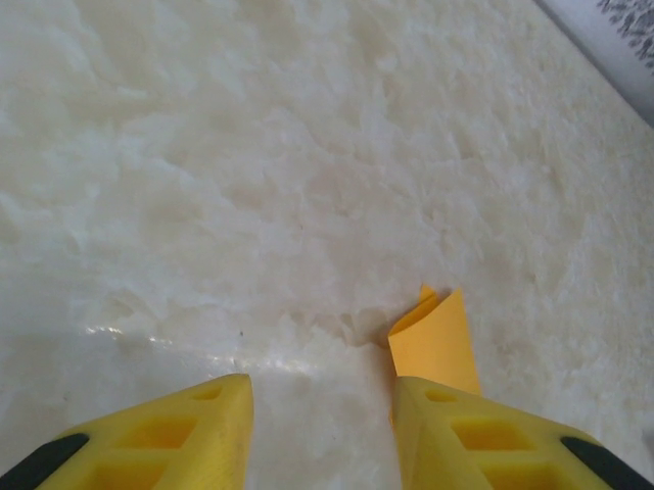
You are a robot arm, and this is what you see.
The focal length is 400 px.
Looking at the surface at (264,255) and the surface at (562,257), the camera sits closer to the surface at (264,255).
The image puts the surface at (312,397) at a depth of 23.6 cm.
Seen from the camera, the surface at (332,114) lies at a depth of 27.5 cm.
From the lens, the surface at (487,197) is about 36.6 cm away.
